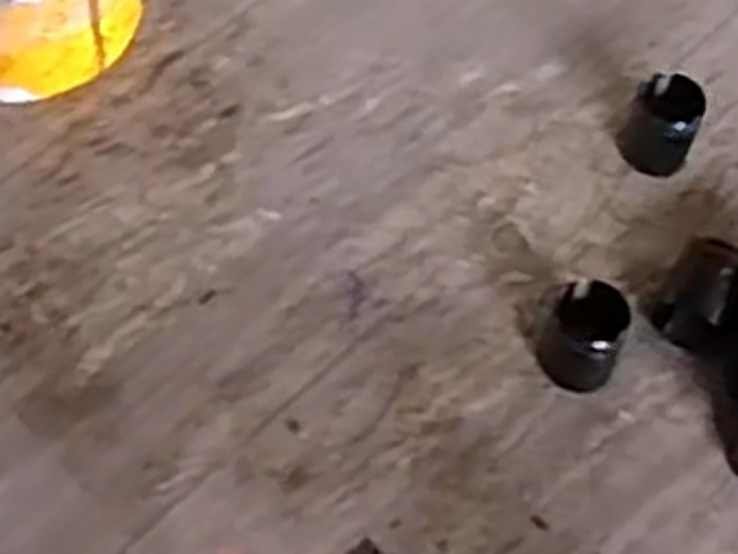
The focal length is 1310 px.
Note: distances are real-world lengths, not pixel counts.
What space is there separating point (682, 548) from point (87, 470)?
16.7 cm

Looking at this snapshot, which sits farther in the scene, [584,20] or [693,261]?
[584,20]

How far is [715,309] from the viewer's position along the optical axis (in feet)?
1.280

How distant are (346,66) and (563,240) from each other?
99mm

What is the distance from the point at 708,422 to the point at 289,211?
143mm

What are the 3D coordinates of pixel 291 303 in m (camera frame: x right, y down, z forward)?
(-0.024, 0.008, 0.406)

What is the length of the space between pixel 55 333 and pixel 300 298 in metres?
0.075

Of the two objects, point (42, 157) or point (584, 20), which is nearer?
point (42, 157)

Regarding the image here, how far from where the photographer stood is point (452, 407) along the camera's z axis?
15.36 inches

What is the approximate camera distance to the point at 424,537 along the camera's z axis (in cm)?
37.4

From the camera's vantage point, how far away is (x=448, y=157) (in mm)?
437

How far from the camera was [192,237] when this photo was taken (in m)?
0.416

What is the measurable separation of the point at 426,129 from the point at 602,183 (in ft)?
0.201

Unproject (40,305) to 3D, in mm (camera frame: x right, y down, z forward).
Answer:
(-101, 9, 402)

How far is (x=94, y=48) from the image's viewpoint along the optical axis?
43.6 centimetres

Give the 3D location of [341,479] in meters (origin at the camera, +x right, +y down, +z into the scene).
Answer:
(-0.008, 0.057, 0.376)

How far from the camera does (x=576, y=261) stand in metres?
0.418

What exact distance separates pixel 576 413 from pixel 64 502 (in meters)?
0.149

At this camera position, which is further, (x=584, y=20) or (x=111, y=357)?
(x=584, y=20)

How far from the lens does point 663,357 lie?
0.404 m

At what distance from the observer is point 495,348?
40.0 cm
